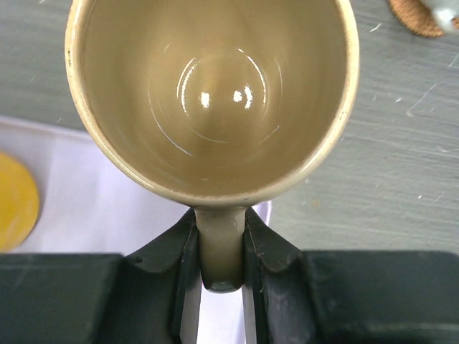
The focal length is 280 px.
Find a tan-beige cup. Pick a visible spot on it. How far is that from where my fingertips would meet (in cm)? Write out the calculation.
Where the fingertips would meet: pixel (221, 209), depth ≈ 14.9 cm
Tan-beige cup: pixel (216, 100), depth ≈ 13.6 cm
Ahead = object depth − fingertip depth = 13.6 − 14.9 = -1.3 cm
Right of the fingertips ≈ -0.2 cm
Down from the fingertips ≈ -5.4 cm
Total distance = √(ahead² + right² + down²) = √((-1.3)² + (-0.2)² + (-5.4)²) = 5.6 cm
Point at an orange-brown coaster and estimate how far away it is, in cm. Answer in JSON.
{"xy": [412, 12], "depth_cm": 26.6}
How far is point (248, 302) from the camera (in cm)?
7.9
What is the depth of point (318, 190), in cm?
25.5
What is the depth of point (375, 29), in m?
0.27
